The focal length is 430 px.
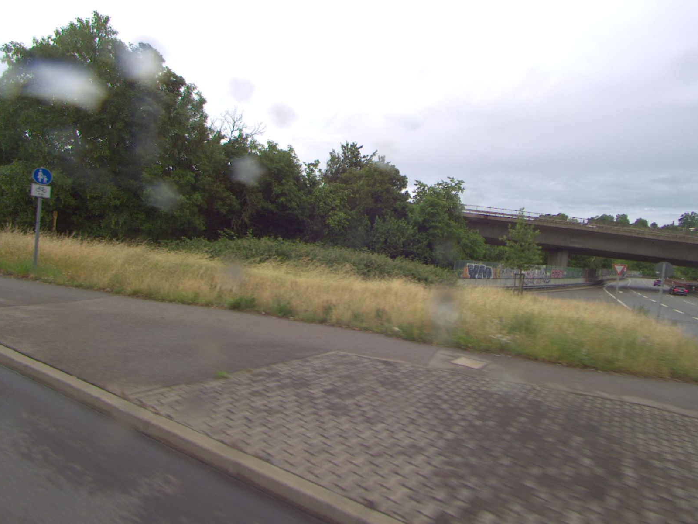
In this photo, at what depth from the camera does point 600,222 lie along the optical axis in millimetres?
64601

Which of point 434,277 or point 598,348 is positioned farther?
point 434,277

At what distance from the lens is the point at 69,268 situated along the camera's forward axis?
1162 cm

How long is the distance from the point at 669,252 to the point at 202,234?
74.7 metres

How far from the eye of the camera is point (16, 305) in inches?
292

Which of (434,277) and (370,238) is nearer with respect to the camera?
(434,277)

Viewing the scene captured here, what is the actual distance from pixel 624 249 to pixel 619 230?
6392mm

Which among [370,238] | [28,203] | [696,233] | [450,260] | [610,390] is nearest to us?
[610,390]

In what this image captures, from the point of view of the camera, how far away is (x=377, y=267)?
21279mm

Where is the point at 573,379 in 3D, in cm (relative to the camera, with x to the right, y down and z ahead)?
(388, 195, 722)

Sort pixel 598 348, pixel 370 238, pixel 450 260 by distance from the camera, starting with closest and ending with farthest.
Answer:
pixel 598 348
pixel 370 238
pixel 450 260

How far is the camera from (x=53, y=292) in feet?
31.0

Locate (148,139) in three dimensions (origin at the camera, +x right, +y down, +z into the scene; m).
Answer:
(-10.85, -6.39, 24.05)

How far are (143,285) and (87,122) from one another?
16.7 m

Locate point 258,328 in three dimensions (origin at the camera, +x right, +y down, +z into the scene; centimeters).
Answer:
(-166, 116, 792)

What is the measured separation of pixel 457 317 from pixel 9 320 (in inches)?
330

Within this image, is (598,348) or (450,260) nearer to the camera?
(598,348)

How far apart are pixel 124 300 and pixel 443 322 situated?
703 cm

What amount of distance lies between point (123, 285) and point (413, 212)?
2536 cm

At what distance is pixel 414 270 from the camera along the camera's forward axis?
22.8m

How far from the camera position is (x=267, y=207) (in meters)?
27.7

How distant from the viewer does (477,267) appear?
3876cm

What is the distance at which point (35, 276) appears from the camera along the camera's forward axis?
11359mm
